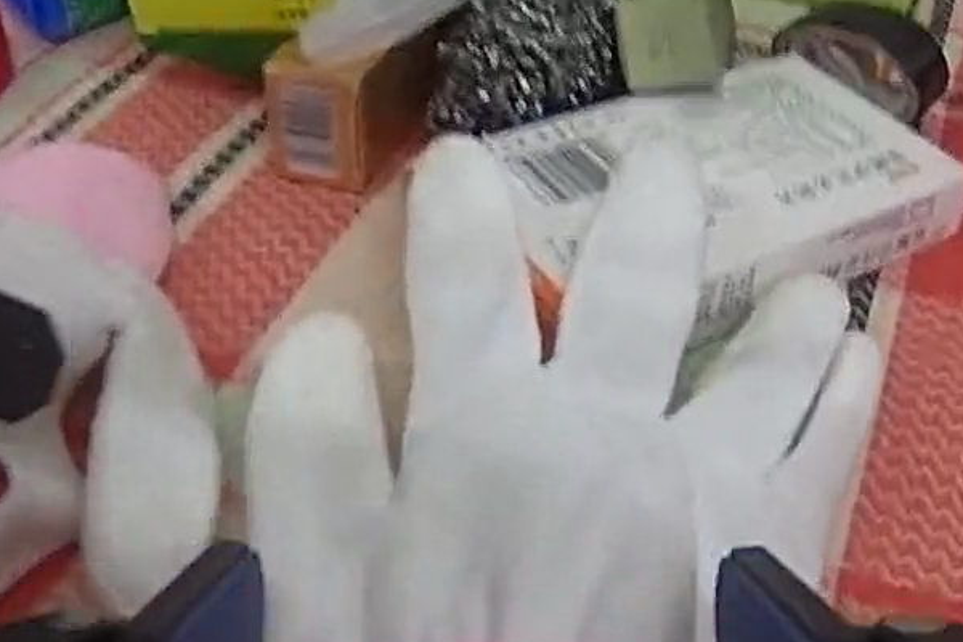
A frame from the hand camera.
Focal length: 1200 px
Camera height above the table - 17.1 cm
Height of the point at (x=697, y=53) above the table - 2.5 cm
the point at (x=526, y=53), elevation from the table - 2.6 cm
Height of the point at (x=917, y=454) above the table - 0.0 cm
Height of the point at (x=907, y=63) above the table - 1.6 cm
